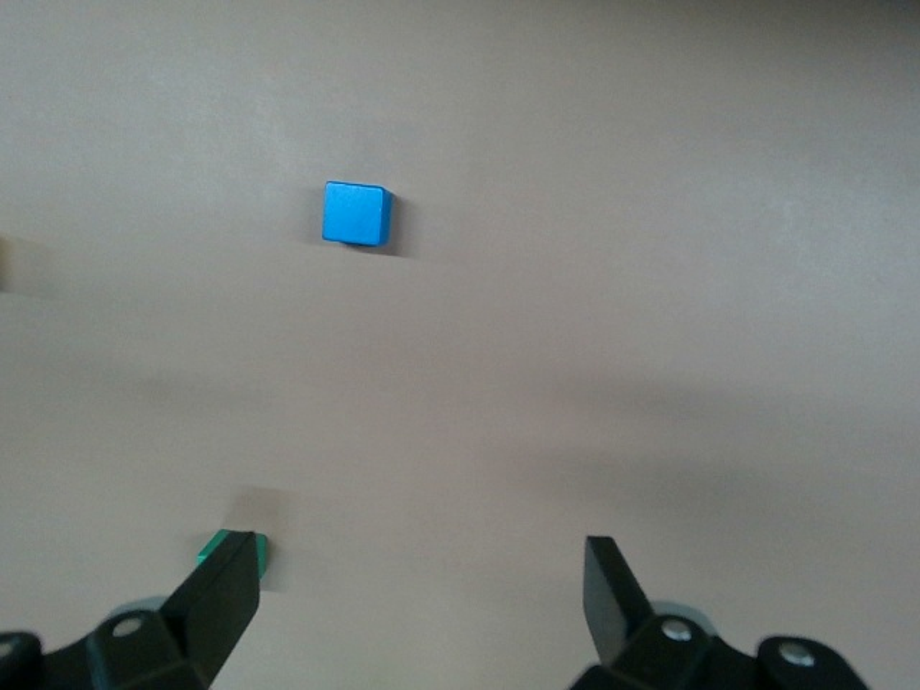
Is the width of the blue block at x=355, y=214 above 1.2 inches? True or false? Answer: True.
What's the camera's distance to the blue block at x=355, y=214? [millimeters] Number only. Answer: 466
